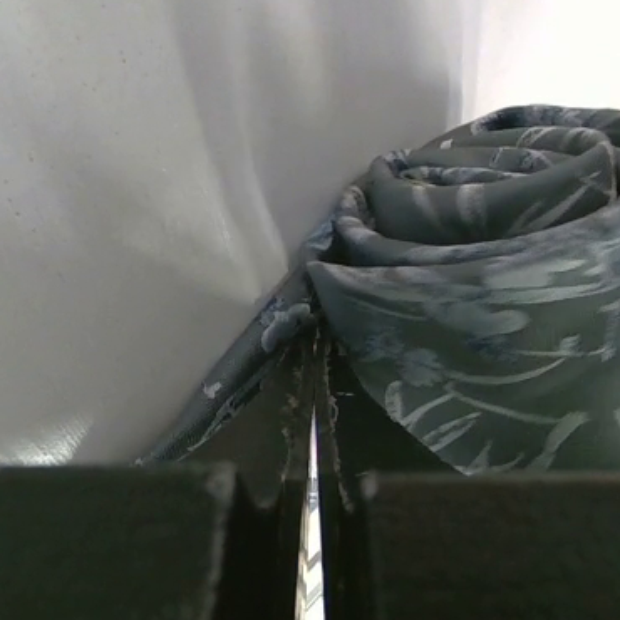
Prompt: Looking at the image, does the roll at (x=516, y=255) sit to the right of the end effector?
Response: Yes

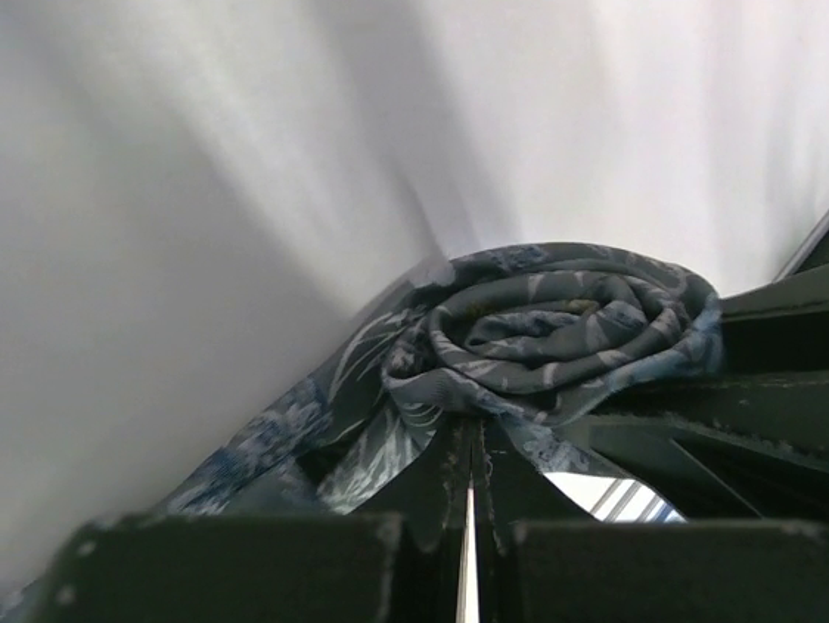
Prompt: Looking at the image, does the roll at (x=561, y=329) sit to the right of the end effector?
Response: Yes

